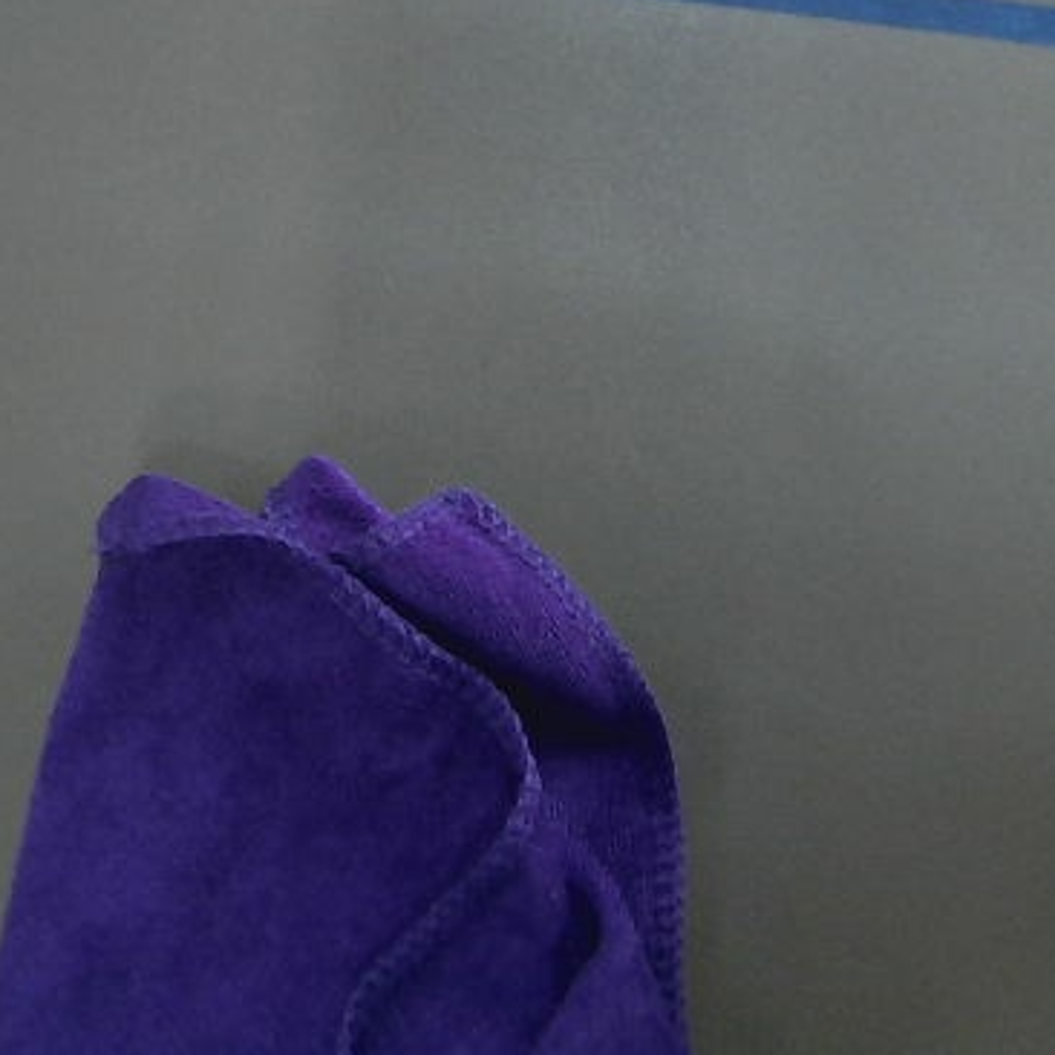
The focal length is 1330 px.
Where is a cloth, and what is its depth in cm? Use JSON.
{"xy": [364, 822], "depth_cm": 25.9}
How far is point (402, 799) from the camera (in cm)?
25.7
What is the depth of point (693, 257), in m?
0.297
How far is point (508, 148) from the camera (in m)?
0.305
